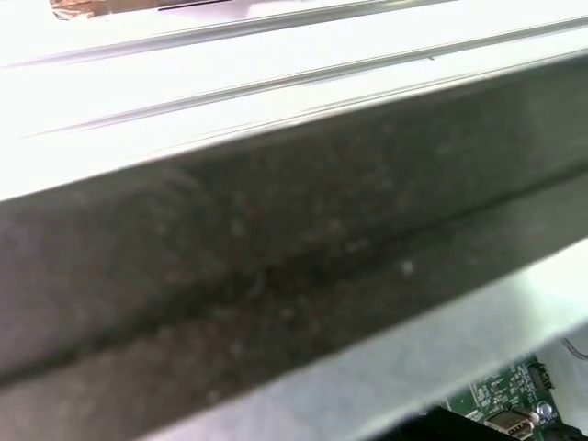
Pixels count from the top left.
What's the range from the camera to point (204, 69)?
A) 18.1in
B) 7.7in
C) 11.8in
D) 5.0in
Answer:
B) 7.7in
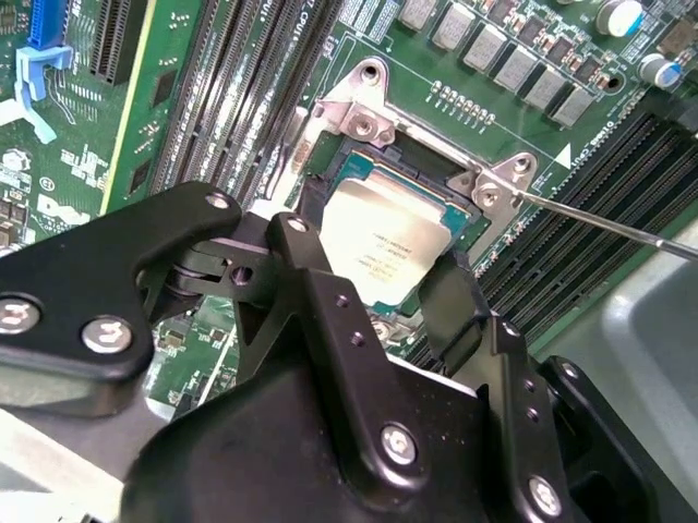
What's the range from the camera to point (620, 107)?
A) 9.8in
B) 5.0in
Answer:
B) 5.0in
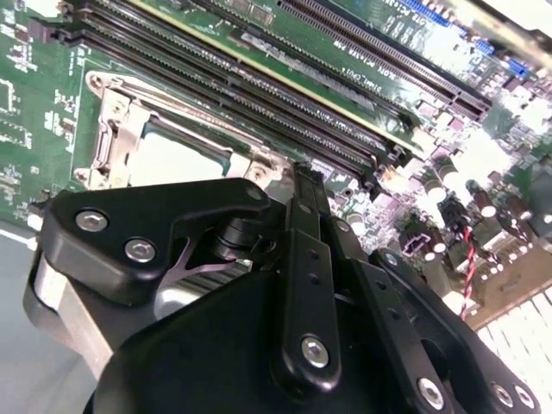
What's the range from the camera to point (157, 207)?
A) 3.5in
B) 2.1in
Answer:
A) 3.5in
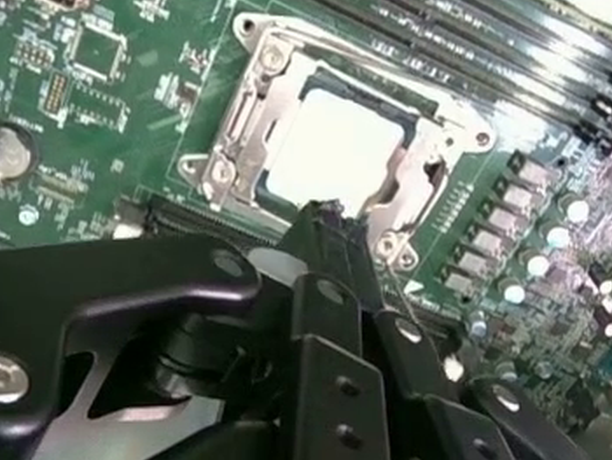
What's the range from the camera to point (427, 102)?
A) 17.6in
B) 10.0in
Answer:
B) 10.0in
